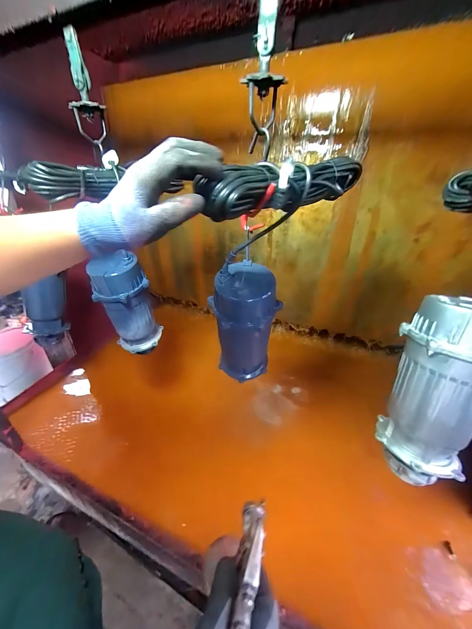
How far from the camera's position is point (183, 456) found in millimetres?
1113

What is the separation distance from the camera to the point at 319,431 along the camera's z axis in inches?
47.44

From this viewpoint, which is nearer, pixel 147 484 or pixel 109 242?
pixel 109 242

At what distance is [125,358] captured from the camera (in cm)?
150.5

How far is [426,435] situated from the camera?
18.94 inches

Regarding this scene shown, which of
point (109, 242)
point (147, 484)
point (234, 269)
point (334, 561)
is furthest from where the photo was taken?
point (147, 484)

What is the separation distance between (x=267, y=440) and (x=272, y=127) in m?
1.424

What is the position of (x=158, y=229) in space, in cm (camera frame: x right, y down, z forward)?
(-8.7, -9.5, 25.8)

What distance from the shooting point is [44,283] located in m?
0.797

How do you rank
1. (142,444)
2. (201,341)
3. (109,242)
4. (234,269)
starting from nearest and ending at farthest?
1. (109,242)
2. (234,269)
3. (142,444)
4. (201,341)

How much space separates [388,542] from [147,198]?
4.014 ft

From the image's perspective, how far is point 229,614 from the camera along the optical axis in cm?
25.2

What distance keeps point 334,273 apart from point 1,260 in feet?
4.068

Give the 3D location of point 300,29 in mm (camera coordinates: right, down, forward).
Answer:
(247, -1114, 874)

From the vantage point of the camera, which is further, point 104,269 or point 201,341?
point 201,341

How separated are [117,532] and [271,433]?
81.1 cm

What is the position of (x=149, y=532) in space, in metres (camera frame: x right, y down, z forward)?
(-0.284, 0.700, 0.819)

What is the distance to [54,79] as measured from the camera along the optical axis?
0.838 m

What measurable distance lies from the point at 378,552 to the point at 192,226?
1.473m

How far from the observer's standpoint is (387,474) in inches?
40.23

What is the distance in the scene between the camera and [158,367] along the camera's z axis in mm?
1463

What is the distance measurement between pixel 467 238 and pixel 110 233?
126.0cm

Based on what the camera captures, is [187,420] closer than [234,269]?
No
